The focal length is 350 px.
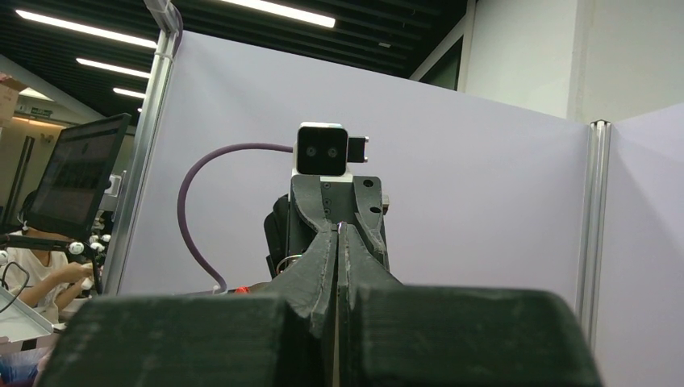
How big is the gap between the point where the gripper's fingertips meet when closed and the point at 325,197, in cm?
11.3

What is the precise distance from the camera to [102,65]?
11.700 feet

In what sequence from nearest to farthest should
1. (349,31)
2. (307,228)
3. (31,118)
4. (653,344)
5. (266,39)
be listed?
(307,228) → (653,344) → (349,31) → (266,39) → (31,118)

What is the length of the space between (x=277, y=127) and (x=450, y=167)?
395mm

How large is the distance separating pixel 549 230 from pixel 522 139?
22.7 centimetres

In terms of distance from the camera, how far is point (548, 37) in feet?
4.376

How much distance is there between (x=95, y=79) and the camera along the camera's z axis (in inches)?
153.53

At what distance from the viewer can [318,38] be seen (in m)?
2.708

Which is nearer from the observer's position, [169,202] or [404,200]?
[169,202]

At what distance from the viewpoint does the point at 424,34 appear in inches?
99.32

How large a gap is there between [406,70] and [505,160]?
2363 millimetres

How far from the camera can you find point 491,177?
0.802 meters

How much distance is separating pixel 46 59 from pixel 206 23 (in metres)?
2.270

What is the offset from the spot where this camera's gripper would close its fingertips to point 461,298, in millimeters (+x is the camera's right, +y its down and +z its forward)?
(18, -7, -115)

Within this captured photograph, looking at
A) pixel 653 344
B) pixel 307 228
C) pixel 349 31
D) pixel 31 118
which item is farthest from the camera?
pixel 31 118

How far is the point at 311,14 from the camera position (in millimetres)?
2343

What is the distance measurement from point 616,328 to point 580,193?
30.8 centimetres

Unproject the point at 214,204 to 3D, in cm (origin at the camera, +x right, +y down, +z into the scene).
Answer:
(-24.9, 2.6, 69.7)

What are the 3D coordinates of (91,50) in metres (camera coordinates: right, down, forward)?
(-2.498, -1.429, 3.465)

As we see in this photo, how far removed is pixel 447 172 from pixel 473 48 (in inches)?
58.88

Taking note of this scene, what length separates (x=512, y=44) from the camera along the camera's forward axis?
1.564 m

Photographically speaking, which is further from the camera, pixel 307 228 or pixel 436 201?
pixel 436 201

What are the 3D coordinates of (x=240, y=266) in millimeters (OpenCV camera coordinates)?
(-197, 151, 697)

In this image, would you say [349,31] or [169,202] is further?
[349,31]

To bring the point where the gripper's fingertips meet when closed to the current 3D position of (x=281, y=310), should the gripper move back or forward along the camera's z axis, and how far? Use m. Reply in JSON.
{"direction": "back", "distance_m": 0.114}

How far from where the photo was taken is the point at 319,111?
0.741 metres

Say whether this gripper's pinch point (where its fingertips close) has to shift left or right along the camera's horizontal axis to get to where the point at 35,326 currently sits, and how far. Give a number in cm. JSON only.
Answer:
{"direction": "left", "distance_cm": 37.4}
